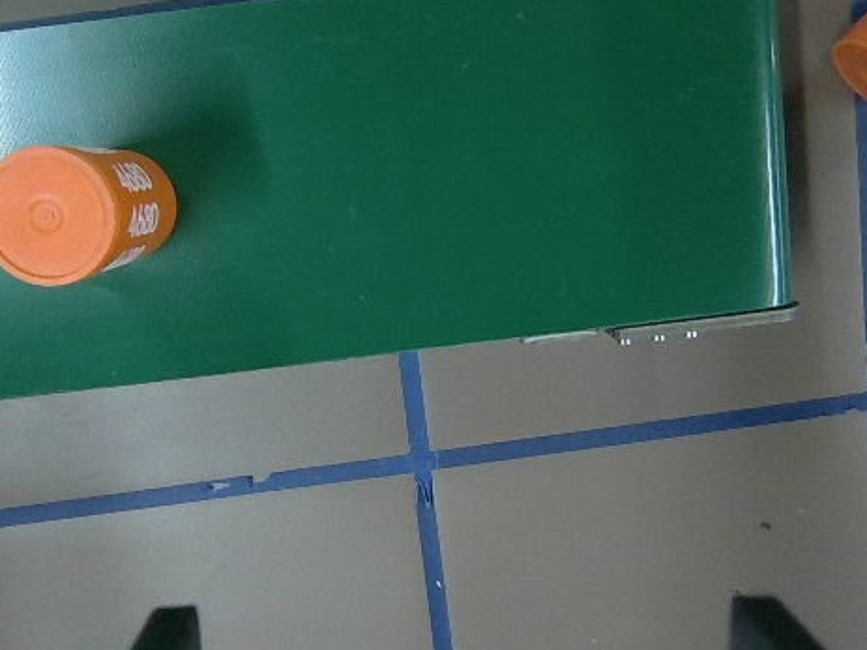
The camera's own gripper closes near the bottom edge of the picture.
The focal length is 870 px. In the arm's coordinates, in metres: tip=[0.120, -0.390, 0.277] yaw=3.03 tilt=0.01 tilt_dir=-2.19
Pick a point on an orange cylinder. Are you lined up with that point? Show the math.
Orange cylinder: pixel (68, 214)
Spot straight below the gripper: (416, 365)
Offset right in the image ≈ -0.119 m
Offset up in the image ≈ 0.078 m
Image right, in the arm's axes = (cos(yaw), sin(yaw)) = (cos(3.03), sin(3.03)) = (-0.994, 0.111)
Image up, in the arm's axes = (-sin(yaw), cos(yaw)) = (-0.111, -0.994)
Move = offset right × image right + offset up × image up = -0.119 × (-0.994, 0.111) + 0.078 × (-0.111, -0.994) = (0.110, -0.091) m
Goal = tip + move = (0.120, -0.390) + (0.110, -0.091) = (0.230, -0.481) m
Length of the move = √(0.110² + (-0.091)²) = 0.143 m
Lined up (within 0.02 m)? 0.143 ≥ 0.02, so no
